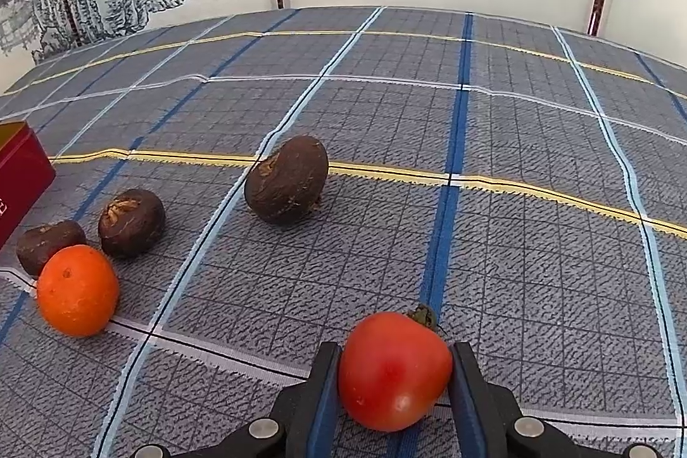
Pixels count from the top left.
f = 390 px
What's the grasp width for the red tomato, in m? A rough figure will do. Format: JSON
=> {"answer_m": 0.03}
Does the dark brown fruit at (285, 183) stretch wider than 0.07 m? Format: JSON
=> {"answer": false}
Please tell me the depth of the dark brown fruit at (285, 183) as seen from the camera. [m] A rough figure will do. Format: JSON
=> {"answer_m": 0.15}
